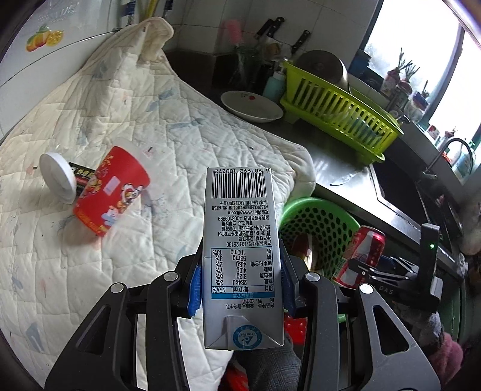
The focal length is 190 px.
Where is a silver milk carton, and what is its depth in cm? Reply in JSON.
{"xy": [241, 261], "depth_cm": 9.1}
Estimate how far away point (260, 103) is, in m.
0.54
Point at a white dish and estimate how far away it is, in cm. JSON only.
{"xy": [252, 107], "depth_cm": 52.8}
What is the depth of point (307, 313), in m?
0.06
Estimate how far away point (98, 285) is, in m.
0.15
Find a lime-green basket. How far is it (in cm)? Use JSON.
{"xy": [356, 121], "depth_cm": 43.8}
